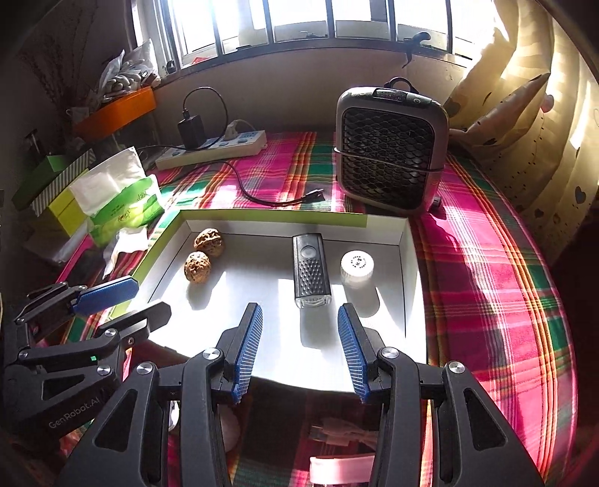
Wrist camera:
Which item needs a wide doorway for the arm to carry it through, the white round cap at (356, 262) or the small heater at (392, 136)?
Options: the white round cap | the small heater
the small heater
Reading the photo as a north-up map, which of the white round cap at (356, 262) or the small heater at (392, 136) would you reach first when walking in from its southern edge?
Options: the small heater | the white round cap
the white round cap
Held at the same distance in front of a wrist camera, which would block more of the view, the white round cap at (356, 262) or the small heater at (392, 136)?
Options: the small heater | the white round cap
the small heater
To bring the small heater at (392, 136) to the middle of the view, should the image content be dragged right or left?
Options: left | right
left
